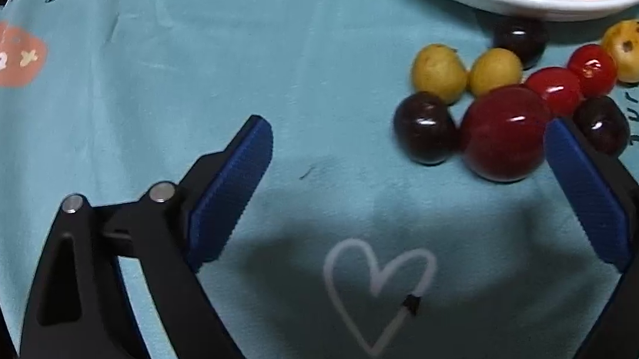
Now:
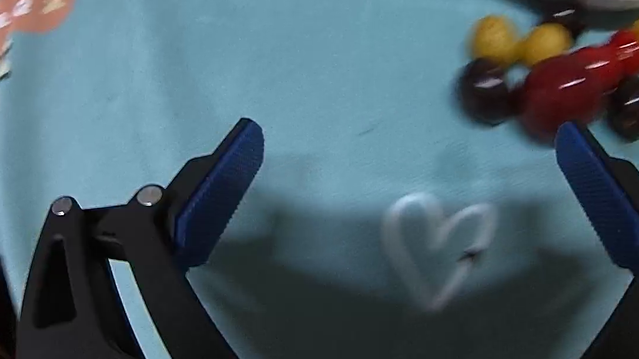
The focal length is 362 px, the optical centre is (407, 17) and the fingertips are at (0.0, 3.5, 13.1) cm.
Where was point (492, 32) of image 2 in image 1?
[432, 63]
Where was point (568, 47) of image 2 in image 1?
[520, 73]
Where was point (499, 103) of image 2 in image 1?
[441, 141]
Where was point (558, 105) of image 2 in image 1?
[505, 141]
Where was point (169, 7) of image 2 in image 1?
[127, 56]
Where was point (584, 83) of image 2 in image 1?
[535, 114]
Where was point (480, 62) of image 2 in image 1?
[421, 97]
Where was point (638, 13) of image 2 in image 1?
[608, 21]
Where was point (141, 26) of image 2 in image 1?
[100, 78]
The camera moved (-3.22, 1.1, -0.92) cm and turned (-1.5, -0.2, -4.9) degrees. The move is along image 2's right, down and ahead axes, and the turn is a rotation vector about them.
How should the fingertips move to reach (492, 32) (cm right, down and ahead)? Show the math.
Same point in image 1: (432, 63)
Lens distortion: small
Without the rotation = (432, 63) rotated by (1.5, 0.2, 4.9) degrees = (430, 55)
Disparity in x = 430 - 492 = -62 px
Pixels from centre = 430 - 407 = 23 px
Depth = (focal length * move right - pixels from centre * move ahead) / disparity = (362 * (-3.22) - 23 * (-0.92)) / (-62) = (-1165.64 - (-21.16)) / (-62) = -1144.48 / (-62) = 18.5 cm
Right of the camera: about 4.5 cm
Down from the camera: about 0.8 cm
Offset = (right, down, depth) - fingertips = (4.5, 0.8, 18.5) - (0.0, 3.5, 13.1) = (4.5, -2.7, 5.4) cm
Between the fingers? no
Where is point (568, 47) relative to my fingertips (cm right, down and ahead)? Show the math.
Same point in image 1: (520, 73)
Lens distortion: too large to triangulate
Depth by eye: about 18.2 cm
Right of the camera: about 8.8 cm
Down from the camera: about 1.7 cm
Offset = (right, down, depth) - fingertips = (8.8, 1.7, 18.2) - (0.0, 3.5, 13.1) = (8.8, -1.8, 5.1) cm
Between the fingers? no
